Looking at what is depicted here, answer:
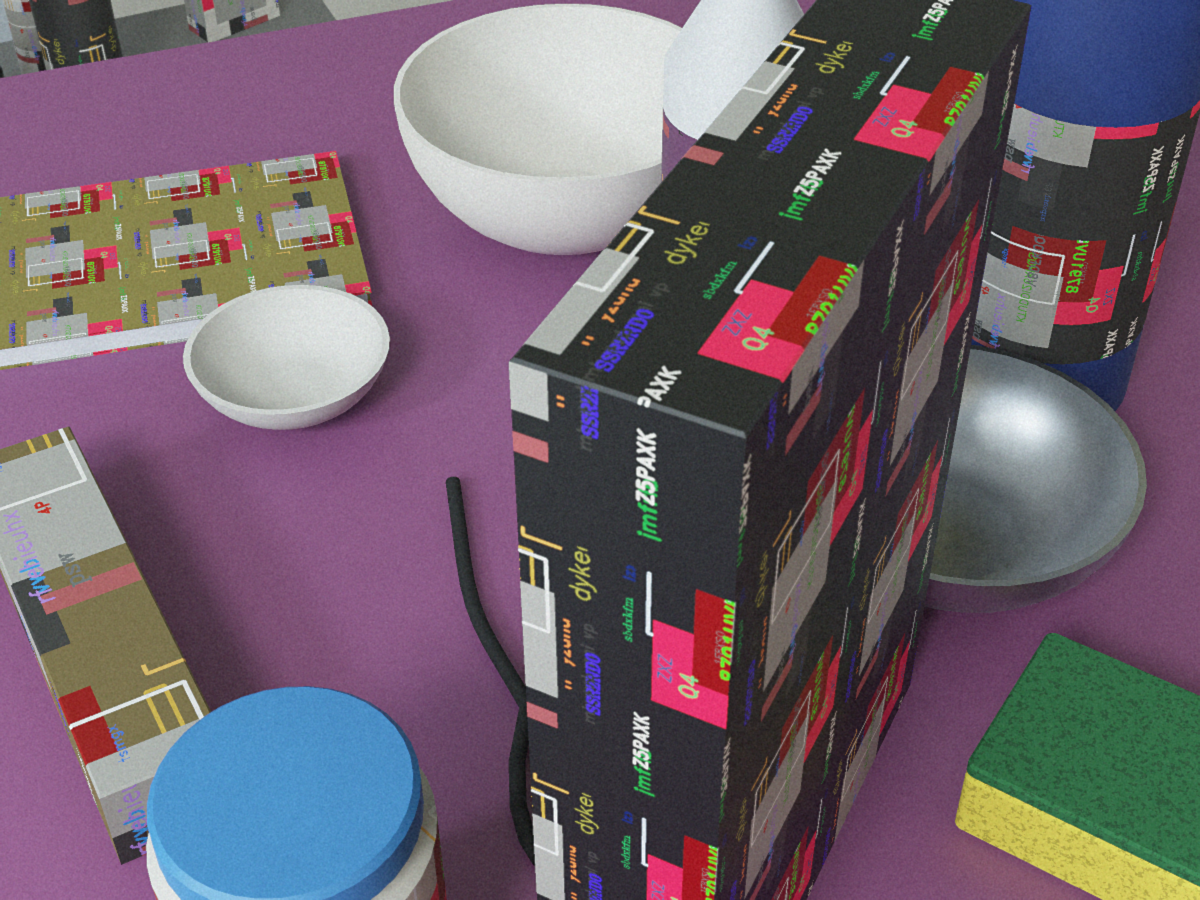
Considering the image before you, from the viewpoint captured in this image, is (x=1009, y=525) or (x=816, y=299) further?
(x=1009, y=525)

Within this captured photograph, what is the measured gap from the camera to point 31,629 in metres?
0.623

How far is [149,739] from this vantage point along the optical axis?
1.925ft

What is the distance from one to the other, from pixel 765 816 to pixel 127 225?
0.516 m

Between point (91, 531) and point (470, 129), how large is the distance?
12.99 inches

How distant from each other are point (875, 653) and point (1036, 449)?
0.666 feet

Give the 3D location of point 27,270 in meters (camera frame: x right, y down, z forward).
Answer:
(-0.272, -0.085, 0.827)

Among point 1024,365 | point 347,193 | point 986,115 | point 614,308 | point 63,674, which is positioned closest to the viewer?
point 614,308

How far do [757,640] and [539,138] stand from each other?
0.555 metres

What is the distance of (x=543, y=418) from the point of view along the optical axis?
1.182ft

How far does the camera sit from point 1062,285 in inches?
27.61

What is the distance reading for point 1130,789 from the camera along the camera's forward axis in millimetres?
573

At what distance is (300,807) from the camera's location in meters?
0.473

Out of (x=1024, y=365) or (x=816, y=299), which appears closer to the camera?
(x=816, y=299)

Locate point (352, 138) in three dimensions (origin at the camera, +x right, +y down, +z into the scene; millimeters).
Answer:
(-133, -167, 934)

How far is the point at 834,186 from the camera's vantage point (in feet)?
1.309

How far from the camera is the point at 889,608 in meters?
0.554

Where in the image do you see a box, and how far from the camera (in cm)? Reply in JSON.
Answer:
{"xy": [93, 629], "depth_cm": 62.3}
